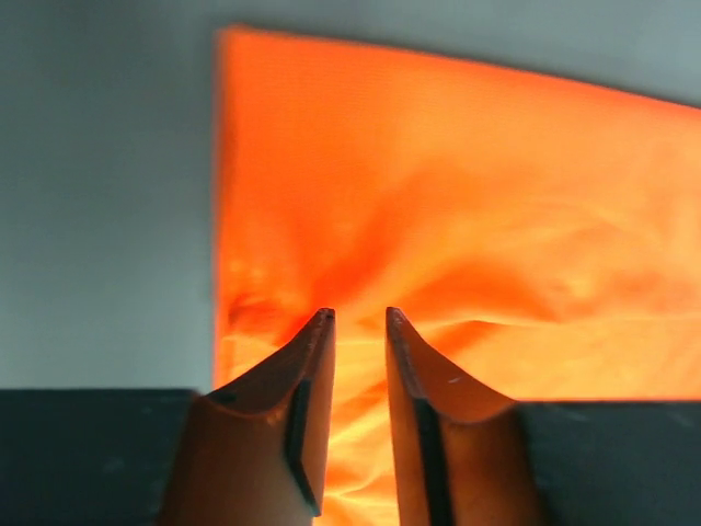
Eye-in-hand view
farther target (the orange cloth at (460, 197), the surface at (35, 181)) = The orange cloth at (460, 197).
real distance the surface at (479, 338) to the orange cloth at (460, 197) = 3.7 inches.
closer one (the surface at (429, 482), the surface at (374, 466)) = The surface at (429, 482).
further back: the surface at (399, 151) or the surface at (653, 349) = The surface at (653, 349).
